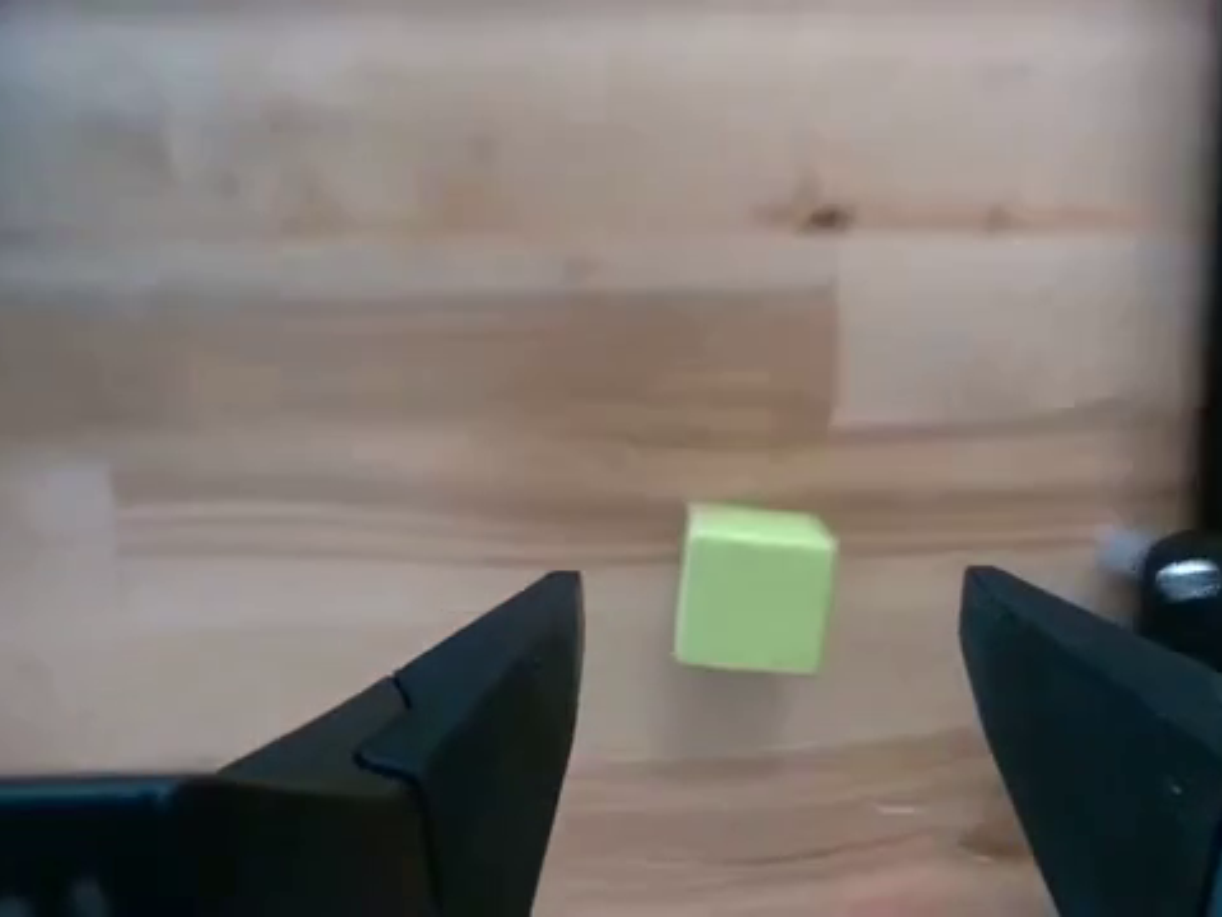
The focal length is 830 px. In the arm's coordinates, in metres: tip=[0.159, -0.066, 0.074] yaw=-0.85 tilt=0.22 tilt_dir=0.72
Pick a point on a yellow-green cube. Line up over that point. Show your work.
Yellow-green cube: pixel (759, 592)
Going straight down, the gripper lands at: (742, 483)
Error right in the picture: about 0.003 m
Error up in the picture: about -0.018 m
Picture right, in the arm's axes = (cos(yaw), sin(yaw)) = (cos(-0.85), sin(-0.85)) = (0.660, -0.751)
Picture up, in the arm's axes = (-sin(yaw), cos(yaw)) = (0.751, 0.660)
Move = error right * picture right + error up * picture up = 0.003 * (0.660, -0.751) + (-0.018) * (0.751, 0.660) = (-0.012, -0.014) m
Goal = tip + move = (0.159, -0.066) + (-0.012, -0.014) = (0.147, -0.080) m
Distance to move = sqrt((-0.012)^2 + (-0.014)^2) = 0.018 m
Lined up already (within 0.02 m)? 0.018 < 0.02, so yes
